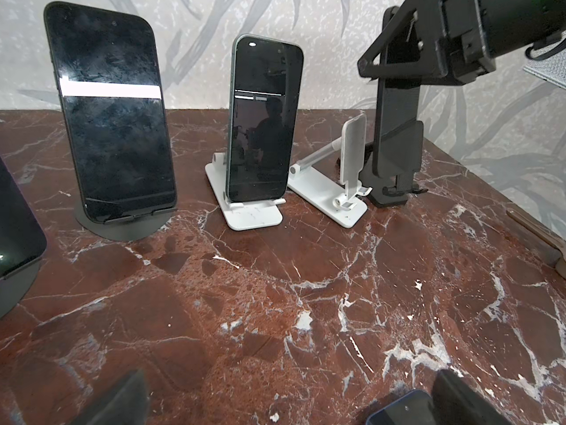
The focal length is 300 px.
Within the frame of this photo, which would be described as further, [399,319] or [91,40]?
[399,319]

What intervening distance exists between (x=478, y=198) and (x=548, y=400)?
1.187 feet

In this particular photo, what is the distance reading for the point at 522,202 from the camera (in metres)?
0.632

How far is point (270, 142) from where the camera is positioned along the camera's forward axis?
304 mm

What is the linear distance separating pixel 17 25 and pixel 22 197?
0.284m

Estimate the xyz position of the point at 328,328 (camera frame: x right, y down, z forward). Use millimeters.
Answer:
(42, 99, 268)

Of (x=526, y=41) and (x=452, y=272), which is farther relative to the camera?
(x=452, y=272)

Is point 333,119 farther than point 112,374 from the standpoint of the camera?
Yes

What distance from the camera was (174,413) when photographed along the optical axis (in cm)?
19.3

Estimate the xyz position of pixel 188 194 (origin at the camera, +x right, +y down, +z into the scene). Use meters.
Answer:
(-0.108, -0.019, 0.342)

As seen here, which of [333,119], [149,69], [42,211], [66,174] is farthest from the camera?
[333,119]

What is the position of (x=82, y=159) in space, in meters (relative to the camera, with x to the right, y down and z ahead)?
(-0.150, -0.037, 0.227)

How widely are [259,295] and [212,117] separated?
0.315 m

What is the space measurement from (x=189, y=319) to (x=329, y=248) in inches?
6.71

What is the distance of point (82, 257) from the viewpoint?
0.253 m

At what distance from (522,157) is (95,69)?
761 mm

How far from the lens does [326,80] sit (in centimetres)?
66.5

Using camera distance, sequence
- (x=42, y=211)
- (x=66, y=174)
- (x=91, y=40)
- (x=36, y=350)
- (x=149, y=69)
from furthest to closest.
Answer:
(x=66, y=174) > (x=42, y=211) > (x=149, y=69) > (x=91, y=40) > (x=36, y=350)

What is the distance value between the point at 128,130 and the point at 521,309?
0.474 m

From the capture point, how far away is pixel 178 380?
20.7 centimetres

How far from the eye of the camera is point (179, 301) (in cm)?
24.8

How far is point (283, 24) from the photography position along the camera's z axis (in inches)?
20.88

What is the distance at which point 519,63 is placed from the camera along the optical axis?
59.8 centimetres
